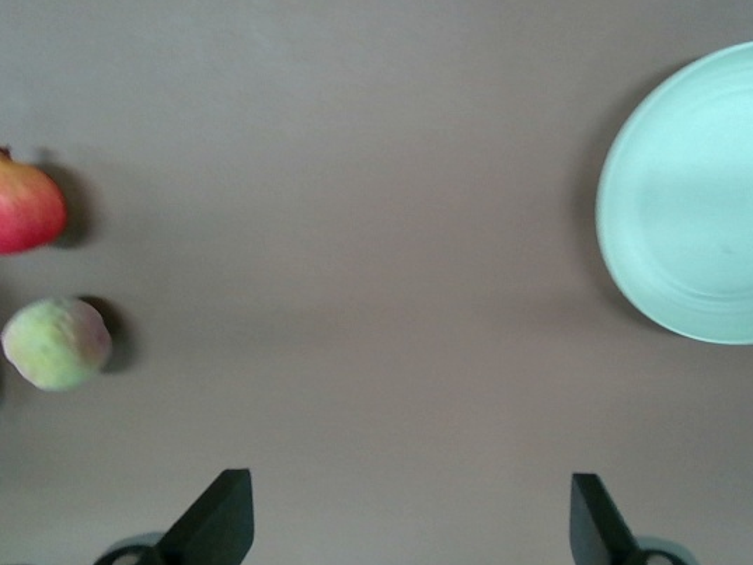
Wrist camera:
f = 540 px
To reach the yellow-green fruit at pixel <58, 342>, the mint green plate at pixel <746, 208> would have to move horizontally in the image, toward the left.
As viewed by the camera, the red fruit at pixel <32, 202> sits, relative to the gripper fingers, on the left.
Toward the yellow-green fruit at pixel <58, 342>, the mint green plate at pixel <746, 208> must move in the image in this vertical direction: down.
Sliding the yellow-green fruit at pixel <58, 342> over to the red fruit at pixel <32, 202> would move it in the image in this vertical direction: up.
